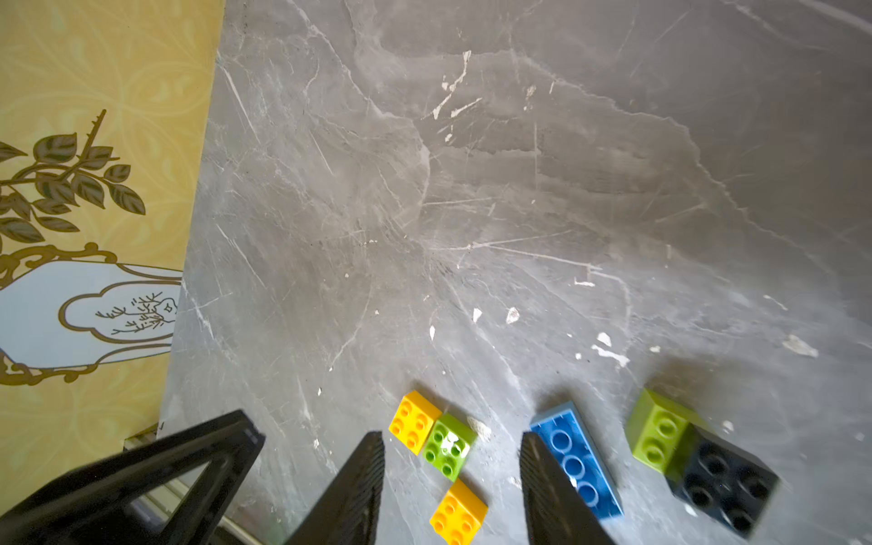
Prompt: Grasp planning: width of the green brick near (452, 438), in inches?
Response: About 1.2 inches

Prompt: What distance separates the blue lego brick near (558, 424) from the green brick near (452, 438), in inches?
Response: About 3.1 inches

